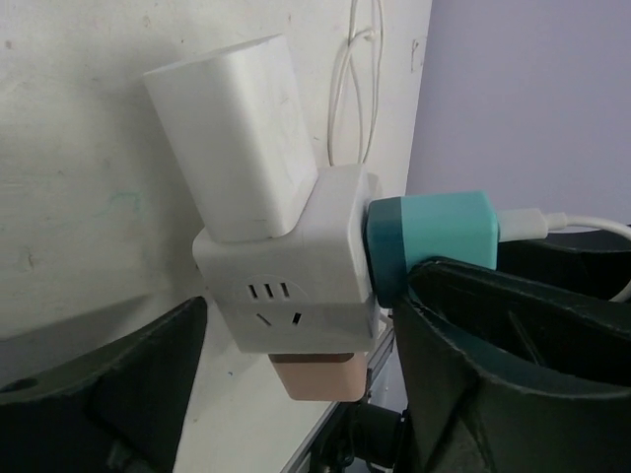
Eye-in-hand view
Prompt: Which is nearer to bumping into the bottom border of the picture: the tan plug near (320, 373) or the teal plug near (434, 241)?
Response: The tan plug

Prompt: If a robot misplaced the white plug block near (237, 139) onto the teal plug near (434, 241)'s location, which direction in the image fixes it, left or right?
Response: Left

Prompt: If the tan plug near (320, 373) is towed to the left on screen, is it being pulled toward the teal plug near (434, 241)?
Response: No

